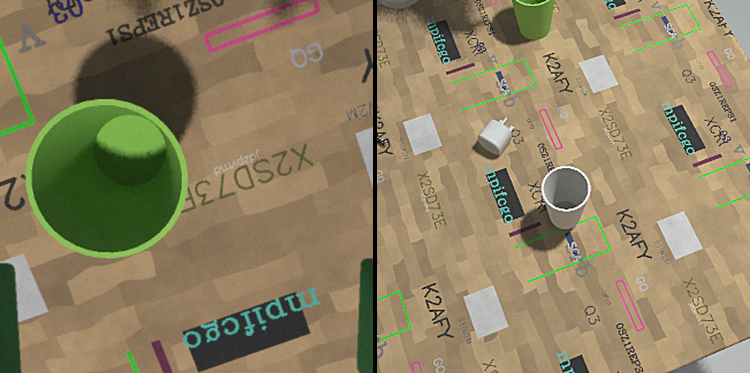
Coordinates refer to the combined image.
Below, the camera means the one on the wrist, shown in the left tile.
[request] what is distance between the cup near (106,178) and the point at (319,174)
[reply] The distance separating the cup near (106,178) and the point at (319,174) is roughly 157 millimetres.
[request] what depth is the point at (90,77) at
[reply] Seen from the camera, the point at (90,77) lies at a depth of 357 millimetres.
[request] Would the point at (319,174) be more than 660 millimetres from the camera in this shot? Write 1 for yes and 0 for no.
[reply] 0
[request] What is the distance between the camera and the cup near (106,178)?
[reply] In this image, the depth of the cup near (106,178) is roughly 366 millimetres.
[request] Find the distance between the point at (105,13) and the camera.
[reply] The distance between the camera and the point at (105,13) comes out to 347 millimetres.
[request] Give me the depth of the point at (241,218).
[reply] From the lens, the point at (241,218) is about 379 millimetres away.
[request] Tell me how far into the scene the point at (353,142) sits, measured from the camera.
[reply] Seen from the camera, the point at (353,142) lies at a depth of 367 millimetres.
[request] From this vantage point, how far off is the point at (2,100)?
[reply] Measured from the camera, the point at (2,100) is 360 millimetres away.
